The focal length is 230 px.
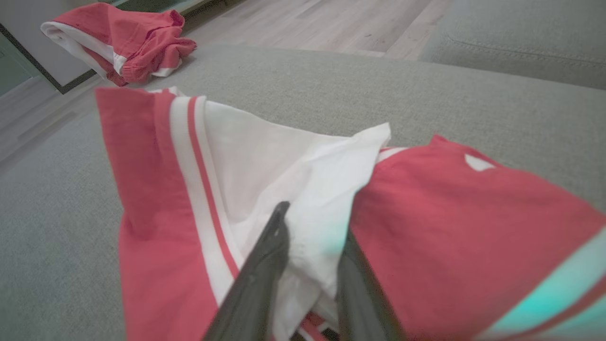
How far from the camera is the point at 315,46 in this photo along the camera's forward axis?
114.4 centimetres

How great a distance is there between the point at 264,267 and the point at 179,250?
0.061 meters

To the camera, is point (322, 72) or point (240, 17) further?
point (240, 17)

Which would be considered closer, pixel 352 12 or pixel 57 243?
pixel 57 243

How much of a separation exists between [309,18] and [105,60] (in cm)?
138.4

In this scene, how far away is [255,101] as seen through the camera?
232 mm

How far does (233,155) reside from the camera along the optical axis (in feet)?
0.398

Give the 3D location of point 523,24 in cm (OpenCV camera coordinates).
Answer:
(29.6, -22.2, 29.3)

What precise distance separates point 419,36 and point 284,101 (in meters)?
1.115

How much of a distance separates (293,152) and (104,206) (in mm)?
177

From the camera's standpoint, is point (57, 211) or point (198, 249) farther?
point (57, 211)

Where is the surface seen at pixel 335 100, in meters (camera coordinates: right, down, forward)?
(0.029, -0.079, 0.206)

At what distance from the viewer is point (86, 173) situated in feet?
0.751

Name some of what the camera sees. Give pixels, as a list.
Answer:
- garment (450,228)

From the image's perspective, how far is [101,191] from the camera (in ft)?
0.672

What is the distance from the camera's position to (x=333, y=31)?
1.211 meters

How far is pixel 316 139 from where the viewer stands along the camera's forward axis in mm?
132

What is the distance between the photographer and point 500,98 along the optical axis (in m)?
0.170
